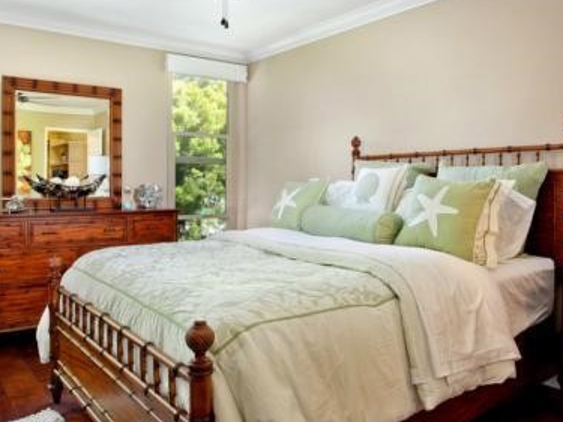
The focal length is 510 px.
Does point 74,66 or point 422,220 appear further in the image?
point 74,66

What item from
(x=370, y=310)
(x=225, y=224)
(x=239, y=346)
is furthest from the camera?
(x=225, y=224)

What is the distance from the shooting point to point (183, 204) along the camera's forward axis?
504 centimetres

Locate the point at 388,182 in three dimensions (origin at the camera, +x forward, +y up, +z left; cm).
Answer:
(316, 18, -67)

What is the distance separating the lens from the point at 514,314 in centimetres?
243

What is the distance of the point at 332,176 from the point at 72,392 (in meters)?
2.59

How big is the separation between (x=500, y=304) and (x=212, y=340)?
144cm

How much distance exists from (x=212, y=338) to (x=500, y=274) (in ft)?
5.25

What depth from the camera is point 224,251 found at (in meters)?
2.80

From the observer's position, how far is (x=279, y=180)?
16.3ft

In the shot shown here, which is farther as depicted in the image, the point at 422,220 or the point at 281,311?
the point at 422,220

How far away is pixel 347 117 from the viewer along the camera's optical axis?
4189 millimetres

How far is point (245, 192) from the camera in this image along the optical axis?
5.41 meters

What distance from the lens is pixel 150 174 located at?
189 inches

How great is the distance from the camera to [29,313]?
382cm

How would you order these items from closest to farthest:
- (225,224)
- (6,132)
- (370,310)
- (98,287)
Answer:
(370,310), (98,287), (6,132), (225,224)

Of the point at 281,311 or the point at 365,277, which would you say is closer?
the point at 281,311

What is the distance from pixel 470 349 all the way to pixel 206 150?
367cm

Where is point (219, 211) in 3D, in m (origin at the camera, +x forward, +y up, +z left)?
(5.31, 0.01, 0.63)

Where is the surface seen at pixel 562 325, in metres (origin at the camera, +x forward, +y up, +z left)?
(2.78, -0.61, -1.52)

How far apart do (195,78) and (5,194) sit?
6.66ft

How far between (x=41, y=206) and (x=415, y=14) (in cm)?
332

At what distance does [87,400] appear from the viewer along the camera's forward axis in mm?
2383
